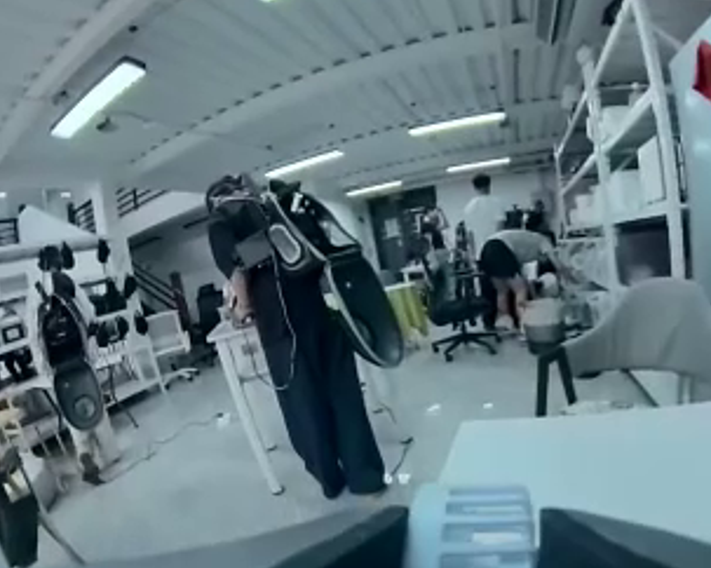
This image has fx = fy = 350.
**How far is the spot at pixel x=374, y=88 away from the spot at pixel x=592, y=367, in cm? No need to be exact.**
About 381 cm.

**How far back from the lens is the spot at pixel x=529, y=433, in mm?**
About 342 mm.

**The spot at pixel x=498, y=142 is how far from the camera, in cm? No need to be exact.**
About 421 cm.

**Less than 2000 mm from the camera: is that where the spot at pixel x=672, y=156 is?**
Yes.

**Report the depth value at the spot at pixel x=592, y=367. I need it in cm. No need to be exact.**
About 83 cm.

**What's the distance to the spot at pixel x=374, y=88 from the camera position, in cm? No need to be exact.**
About 377 cm.

